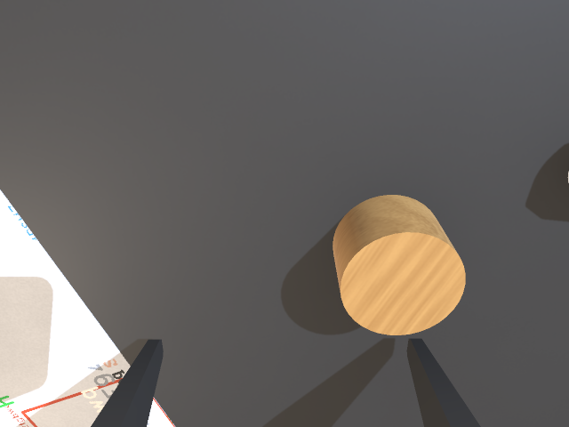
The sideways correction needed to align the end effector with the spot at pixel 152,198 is 3.5 cm left.
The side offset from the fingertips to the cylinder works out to 2.6 cm right.
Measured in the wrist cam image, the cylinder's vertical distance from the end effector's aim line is 3.6 cm up.
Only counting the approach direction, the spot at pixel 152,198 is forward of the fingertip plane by 0.7 cm.
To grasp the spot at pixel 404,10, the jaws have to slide right.
